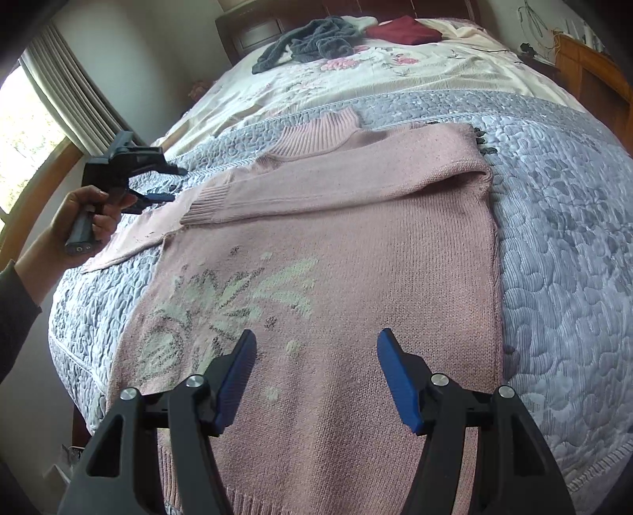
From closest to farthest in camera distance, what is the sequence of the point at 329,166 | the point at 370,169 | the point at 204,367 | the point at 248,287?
1. the point at 204,367
2. the point at 248,287
3. the point at 370,169
4. the point at 329,166

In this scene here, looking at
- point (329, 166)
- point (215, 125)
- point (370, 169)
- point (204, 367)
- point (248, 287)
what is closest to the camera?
point (204, 367)

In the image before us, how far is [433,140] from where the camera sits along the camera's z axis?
250 mm

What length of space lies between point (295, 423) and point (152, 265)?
0.343 meters

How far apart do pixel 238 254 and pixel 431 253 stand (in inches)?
8.51

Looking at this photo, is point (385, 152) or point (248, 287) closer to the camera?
point (248, 287)

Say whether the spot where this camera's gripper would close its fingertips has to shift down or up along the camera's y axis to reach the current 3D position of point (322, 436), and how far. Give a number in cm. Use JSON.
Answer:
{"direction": "down", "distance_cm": 8.1}

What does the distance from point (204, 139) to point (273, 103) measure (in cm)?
23.4

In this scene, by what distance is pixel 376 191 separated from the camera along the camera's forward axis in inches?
10.03

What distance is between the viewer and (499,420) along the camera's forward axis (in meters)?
0.049

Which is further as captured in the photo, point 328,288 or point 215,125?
point 215,125

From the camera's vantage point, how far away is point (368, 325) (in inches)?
6.96

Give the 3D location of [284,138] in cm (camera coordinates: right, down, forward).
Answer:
(-6.6, -27.5, 45.4)

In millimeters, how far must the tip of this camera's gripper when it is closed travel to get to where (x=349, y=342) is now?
55

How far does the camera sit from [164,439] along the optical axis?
177mm

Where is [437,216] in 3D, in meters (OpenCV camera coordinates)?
(0.113, -0.050, 0.204)

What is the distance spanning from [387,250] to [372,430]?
0.146 meters

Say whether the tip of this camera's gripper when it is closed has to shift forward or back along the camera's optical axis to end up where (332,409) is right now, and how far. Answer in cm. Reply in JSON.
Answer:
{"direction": "forward", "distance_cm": 2.3}

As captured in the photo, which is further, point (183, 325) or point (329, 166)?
point (329, 166)

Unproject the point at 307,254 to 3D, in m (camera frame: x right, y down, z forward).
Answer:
(-0.008, -0.016, 0.245)

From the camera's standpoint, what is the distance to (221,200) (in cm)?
37.0

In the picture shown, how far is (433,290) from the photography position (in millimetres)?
169

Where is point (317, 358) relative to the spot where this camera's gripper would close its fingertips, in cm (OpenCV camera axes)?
(0.0, 3.1, 4.9)

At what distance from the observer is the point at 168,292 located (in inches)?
11.19

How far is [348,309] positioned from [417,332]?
0.057 meters

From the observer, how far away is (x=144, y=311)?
10.79 inches

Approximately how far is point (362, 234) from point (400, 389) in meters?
0.170
